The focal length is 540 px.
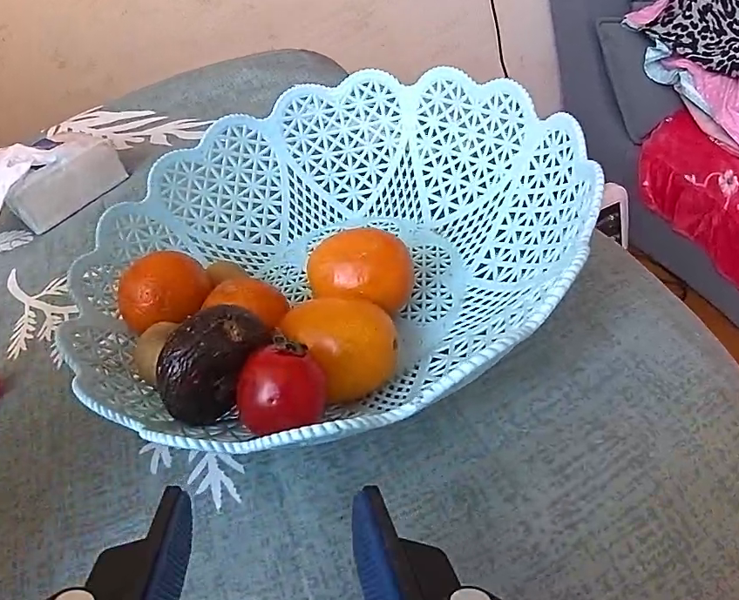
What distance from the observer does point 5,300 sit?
297 mm

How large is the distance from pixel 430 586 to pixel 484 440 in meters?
0.09

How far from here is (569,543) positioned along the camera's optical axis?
13.1 centimetres

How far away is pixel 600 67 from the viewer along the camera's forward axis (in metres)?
1.24

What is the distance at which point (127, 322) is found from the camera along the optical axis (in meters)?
0.20

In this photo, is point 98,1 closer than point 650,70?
Yes

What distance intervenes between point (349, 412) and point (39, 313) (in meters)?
0.21

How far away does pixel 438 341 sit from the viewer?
7.97 inches

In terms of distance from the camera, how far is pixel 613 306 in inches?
7.79

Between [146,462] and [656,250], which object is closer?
[146,462]

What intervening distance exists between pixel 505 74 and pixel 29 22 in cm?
117.0

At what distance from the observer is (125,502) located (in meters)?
0.17

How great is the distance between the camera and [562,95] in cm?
142.9

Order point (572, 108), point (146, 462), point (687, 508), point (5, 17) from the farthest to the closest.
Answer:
point (572, 108) → point (5, 17) → point (146, 462) → point (687, 508)

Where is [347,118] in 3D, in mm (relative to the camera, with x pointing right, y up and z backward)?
(-9, 98, -278)

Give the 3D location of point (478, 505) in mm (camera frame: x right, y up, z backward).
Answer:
(34, -59, -148)

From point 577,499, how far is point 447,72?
19.8 centimetres

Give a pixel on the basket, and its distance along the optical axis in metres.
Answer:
(448, 147), 0.253 metres
